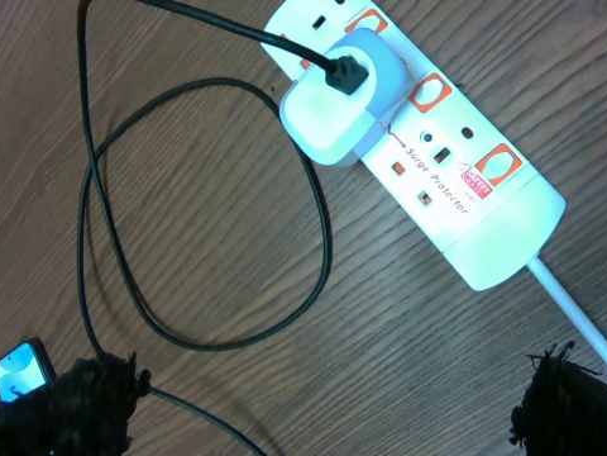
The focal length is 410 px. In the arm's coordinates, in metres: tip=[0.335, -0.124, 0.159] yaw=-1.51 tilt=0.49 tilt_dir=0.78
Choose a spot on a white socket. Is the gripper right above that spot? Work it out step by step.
White socket: pixel (487, 219)
Where the gripper would land: (428, 266)
Offset right in the image ~ 0.034 m
Offset up in the image ~ 0.031 m
Image right, in the arm's axes = (cos(yaw), sin(yaw)) = (cos(-1.51), sin(-1.51)) = (0.061, -0.998)
Image up, in the arm's axes = (-sin(yaw), cos(yaw)) = (0.998, 0.061)
Move = offset right * image right + offset up * image up = 0.034 * (0.061, -0.998) + 0.031 * (0.998, 0.061) = (0.033, -0.032) m
Goal = tip + move = (0.335, -0.124) + (0.033, -0.032) = (0.368, -0.156) m
Length of the move = sqrt(0.033**2 + (-0.032)**2) = 0.046 m
Lined up (within 0.02 m)? 0.046 >= 0.02, so no
